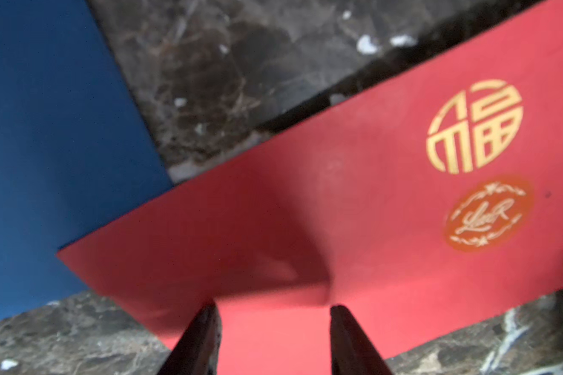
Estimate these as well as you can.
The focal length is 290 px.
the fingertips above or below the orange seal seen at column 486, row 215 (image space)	Below.
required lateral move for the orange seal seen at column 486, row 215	Right.
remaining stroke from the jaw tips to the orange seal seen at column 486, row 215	1 centimetre.
